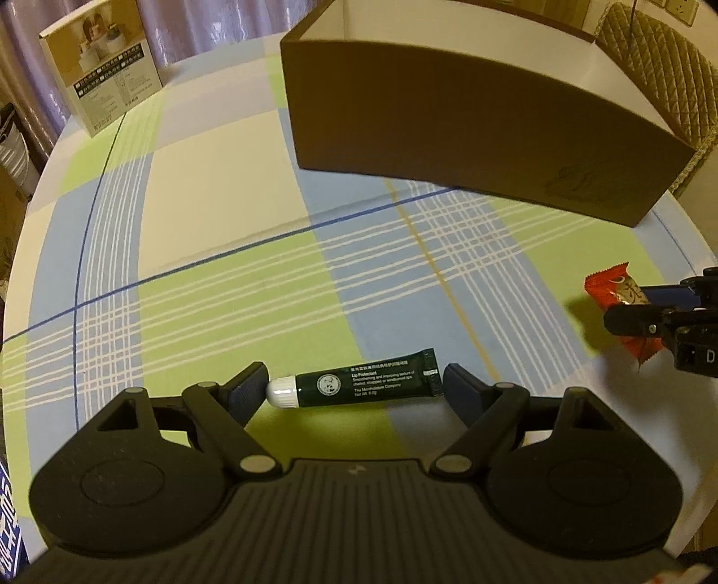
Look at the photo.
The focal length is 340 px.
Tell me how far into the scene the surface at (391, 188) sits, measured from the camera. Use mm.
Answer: roughly 267 millimeters
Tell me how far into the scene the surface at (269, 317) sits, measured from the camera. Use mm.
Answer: roughly 213 millimeters
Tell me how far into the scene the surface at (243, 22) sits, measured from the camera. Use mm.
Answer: roughly 936 millimeters
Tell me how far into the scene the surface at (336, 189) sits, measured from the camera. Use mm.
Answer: roughly 265 millimeters
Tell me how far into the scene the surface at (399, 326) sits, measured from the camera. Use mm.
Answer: roughly 211 millimeters
